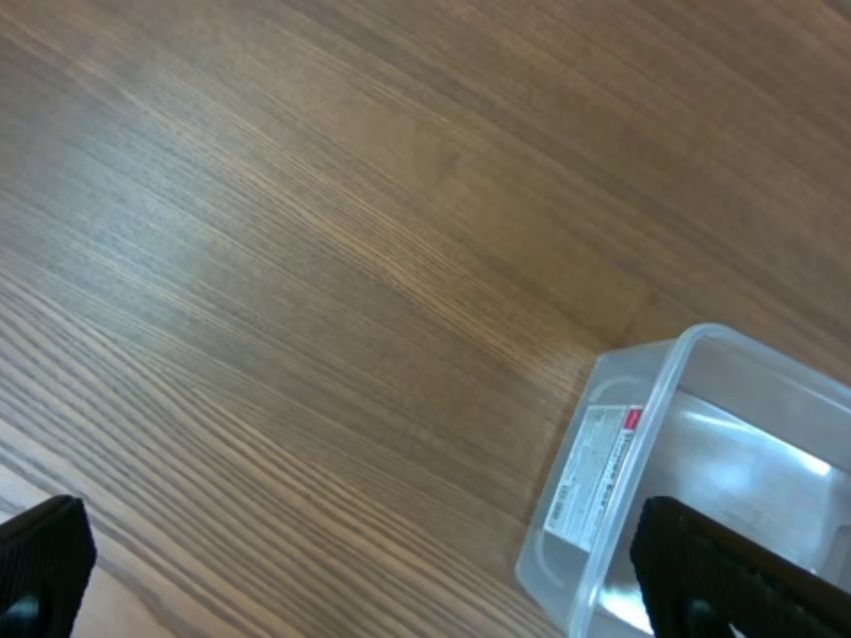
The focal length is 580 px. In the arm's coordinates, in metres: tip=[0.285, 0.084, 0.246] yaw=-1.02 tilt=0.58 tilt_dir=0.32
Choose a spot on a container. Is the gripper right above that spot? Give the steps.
Container: at (711, 426)
Going straight down, the gripper lands at: (302, 422)
Offset right in the picture: about 0.278 m
Offset up in the picture: about -0.004 m
Picture right, in the arm's axes = (cos(yaw), sin(yaw)) = (cos(-1.02), sin(-1.02)) = (0.523, -0.852)
Picture up, in the arm's axes = (-sin(yaw), cos(yaw)) = (0.852, 0.523)
Move = offset right * picture right + offset up * picture up = 0.278 * (0.523, -0.852) + (-0.004) * (0.852, 0.523) = (0.142, -0.239) m
Goal = tip + move = (0.285, 0.084) + (0.142, -0.239) = (0.427, -0.155) m
Distance to move = sqrt(0.142^2 + (-0.239)^2) = 0.278 m
Lined up (within 0.02 m)? 0.278 >= 0.02, so no
